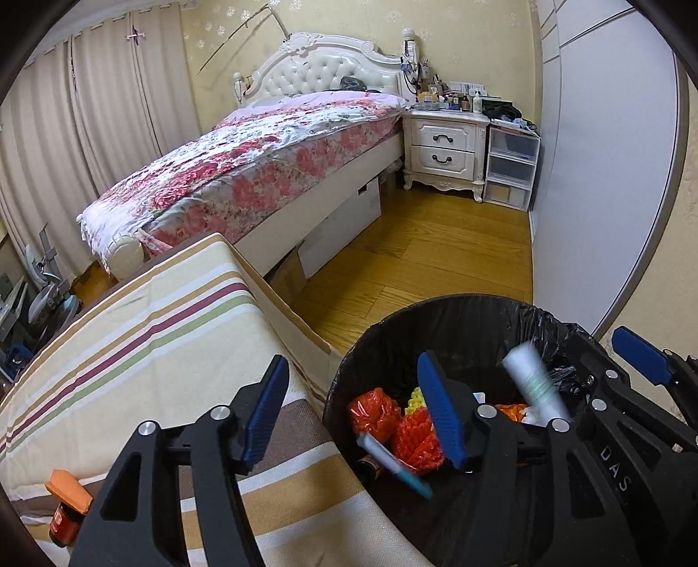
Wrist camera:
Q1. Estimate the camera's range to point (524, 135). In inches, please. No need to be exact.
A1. 44 inches

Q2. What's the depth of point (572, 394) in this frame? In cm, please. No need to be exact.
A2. 18 centimeters

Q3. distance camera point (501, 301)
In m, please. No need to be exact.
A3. 0.26 meters

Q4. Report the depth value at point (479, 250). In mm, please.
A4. 1197 millimeters

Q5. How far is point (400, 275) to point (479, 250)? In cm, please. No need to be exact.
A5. 44 centimeters

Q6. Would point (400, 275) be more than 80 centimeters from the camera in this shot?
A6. yes

